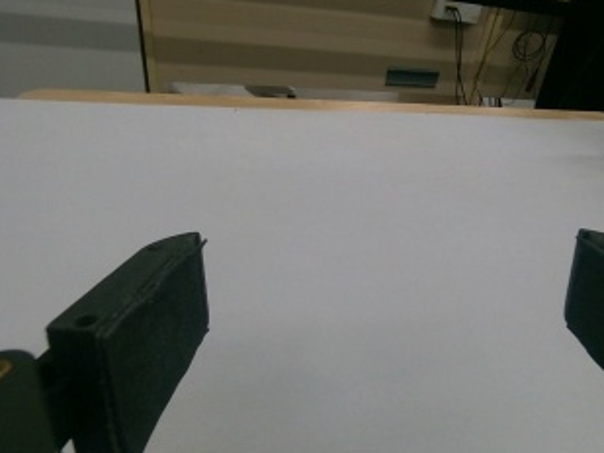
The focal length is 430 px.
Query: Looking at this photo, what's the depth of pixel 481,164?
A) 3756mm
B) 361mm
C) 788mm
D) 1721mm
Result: B
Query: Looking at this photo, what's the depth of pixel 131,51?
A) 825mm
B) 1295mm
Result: B
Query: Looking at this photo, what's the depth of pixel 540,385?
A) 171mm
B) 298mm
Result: A
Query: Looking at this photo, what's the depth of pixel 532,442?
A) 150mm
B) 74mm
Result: A
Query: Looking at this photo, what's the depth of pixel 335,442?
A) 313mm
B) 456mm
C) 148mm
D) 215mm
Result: C
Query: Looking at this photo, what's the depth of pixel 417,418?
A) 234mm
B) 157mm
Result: B
